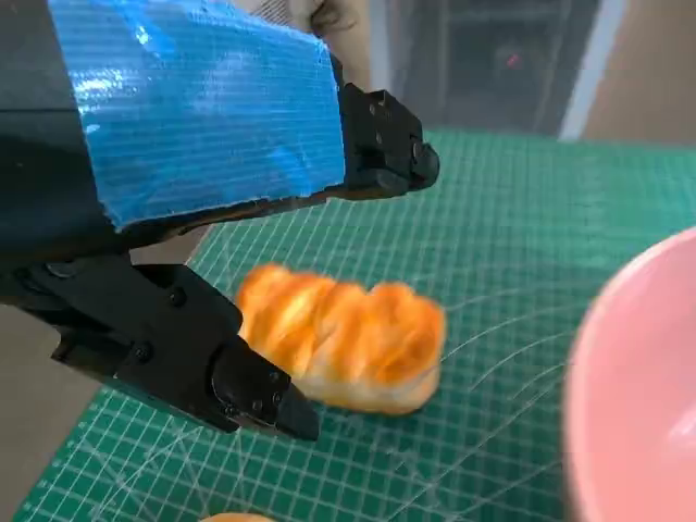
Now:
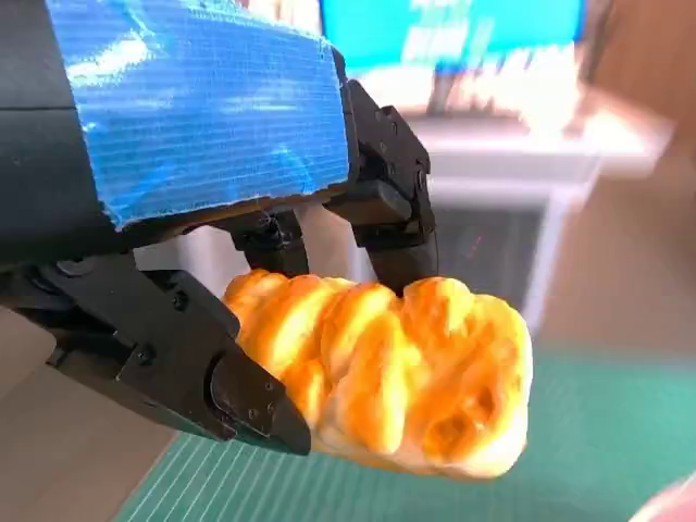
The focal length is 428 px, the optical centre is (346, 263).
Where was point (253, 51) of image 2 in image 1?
moved
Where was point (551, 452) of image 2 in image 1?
[603, 217]
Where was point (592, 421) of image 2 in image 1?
[653, 186]
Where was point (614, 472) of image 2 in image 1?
[671, 232]
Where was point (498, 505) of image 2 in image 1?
[540, 265]
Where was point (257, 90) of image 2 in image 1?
moved
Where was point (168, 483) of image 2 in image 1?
[215, 262]
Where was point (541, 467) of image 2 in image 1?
[589, 230]
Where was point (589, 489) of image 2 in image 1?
[640, 248]
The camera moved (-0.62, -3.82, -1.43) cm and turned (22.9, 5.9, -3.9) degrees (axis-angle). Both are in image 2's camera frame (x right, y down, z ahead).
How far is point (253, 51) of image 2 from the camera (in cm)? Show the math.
Match in image 1: it moved, so can't triangulate
Estimated depth ~ 6.8 cm
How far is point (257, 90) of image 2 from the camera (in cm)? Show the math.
Match in image 1: it moved, so can't triangulate
Estimated depth ~ 6.9 cm
